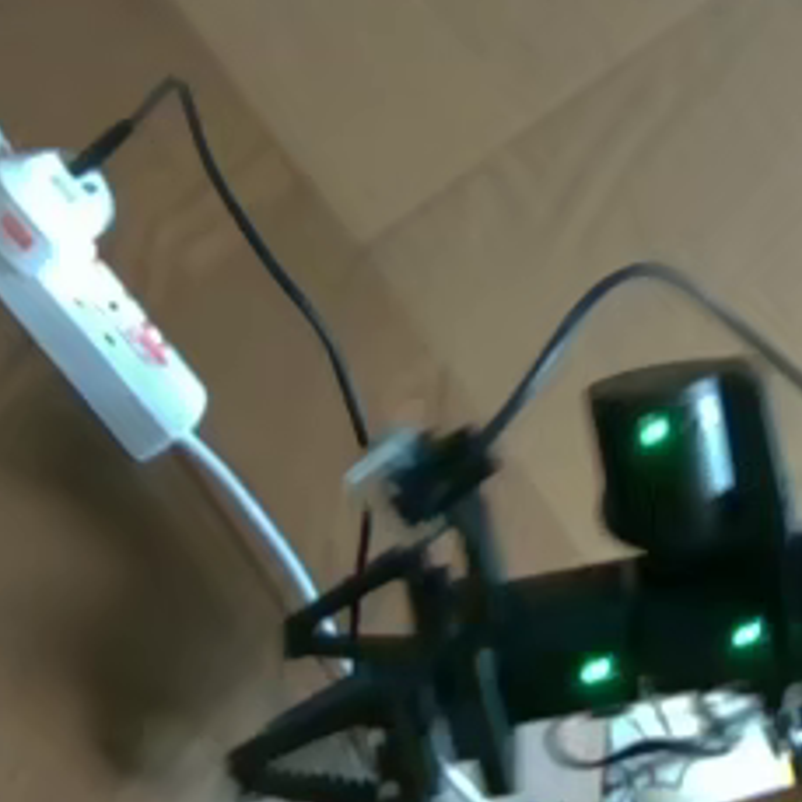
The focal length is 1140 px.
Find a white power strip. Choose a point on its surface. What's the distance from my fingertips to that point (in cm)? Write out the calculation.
Where the fingertips would meet: at (477, 761), depth ≈ 9.5 cm
White power strip: at (26, 215), depth ≈ 51.1 cm
Forward = object depth − fingertip depth = 51.1 − 9.5 = 41.6 cm
Right of the fingertips ≈ -20.7 cm
Down from the fingertips ≈ -9.8 cm
Distance = √(forward² + right² + down²) = √(41.6² + (-20.7)² + (-9.8)²) = 47.5 cm
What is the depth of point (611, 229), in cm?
93.5
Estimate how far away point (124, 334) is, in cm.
56.7
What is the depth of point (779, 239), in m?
0.913
